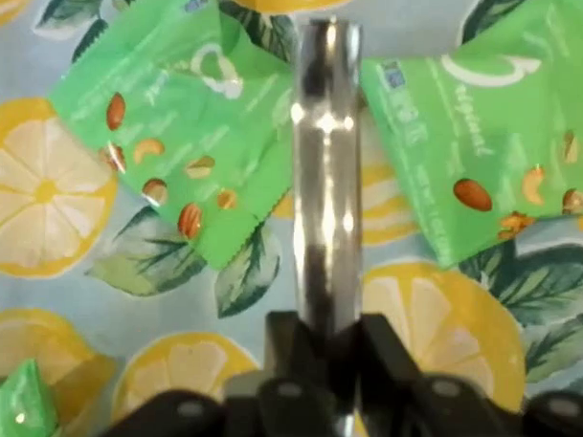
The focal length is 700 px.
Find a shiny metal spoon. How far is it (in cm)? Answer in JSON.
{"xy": [327, 173], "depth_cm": 15.7}
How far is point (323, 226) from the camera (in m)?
0.16
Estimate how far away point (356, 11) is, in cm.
28.1
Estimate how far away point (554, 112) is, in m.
0.25
